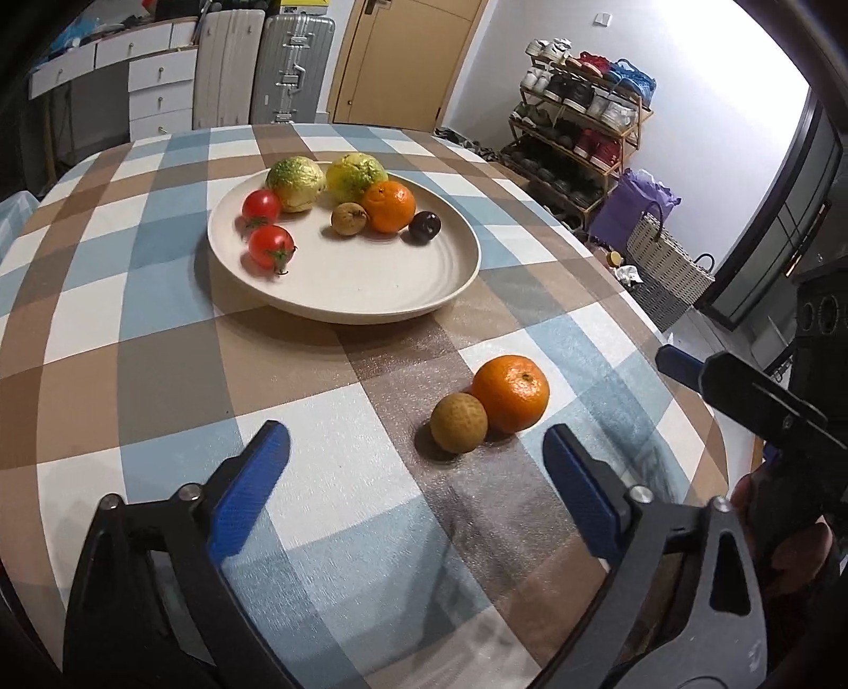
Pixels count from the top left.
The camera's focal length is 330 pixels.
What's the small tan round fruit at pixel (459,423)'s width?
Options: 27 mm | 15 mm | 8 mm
27 mm
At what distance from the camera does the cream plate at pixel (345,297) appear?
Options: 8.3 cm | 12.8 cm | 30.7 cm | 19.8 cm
19.8 cm
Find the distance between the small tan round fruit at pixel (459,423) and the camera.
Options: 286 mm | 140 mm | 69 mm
140 mm
